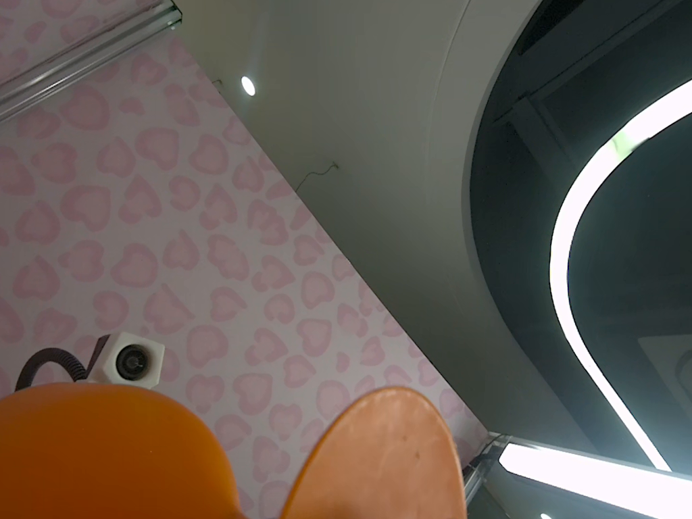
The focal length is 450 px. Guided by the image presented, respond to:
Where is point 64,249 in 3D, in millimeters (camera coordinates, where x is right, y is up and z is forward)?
(-446, 12, 738)

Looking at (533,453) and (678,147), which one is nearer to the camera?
(533,453)

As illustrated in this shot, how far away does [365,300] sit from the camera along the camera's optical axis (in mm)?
940

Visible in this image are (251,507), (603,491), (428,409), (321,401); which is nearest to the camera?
(428,409)

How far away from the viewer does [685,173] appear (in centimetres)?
176.5

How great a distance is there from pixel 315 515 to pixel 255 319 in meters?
0.778

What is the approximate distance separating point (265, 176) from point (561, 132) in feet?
5.978

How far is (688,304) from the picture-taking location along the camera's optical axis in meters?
1.931

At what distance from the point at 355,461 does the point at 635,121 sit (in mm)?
1709

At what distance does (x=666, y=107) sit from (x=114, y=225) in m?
1.528

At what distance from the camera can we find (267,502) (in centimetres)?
78.9

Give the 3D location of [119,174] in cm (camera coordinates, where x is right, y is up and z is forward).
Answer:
(-38.1, 13.1, 78.9)

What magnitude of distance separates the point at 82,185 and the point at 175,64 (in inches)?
10.45

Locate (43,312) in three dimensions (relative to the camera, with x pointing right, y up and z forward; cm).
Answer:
(-46.5, -7.8, 71.2)

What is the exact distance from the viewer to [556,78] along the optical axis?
6.745 ft

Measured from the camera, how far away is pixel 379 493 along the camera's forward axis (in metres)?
0.099

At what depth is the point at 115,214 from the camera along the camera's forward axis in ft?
2.549

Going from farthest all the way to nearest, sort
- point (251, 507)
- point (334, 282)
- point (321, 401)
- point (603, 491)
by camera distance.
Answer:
1. point (334, 282)
2. point (321, 401)
3. point (251, 507)
4. point (603, 491)

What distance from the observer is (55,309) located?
0.719m

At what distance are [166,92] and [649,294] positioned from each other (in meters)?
2.171

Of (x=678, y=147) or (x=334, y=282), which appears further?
(x=678, y=147)

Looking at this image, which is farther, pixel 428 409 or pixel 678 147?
pixel 678 147

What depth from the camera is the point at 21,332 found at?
2.286 ft
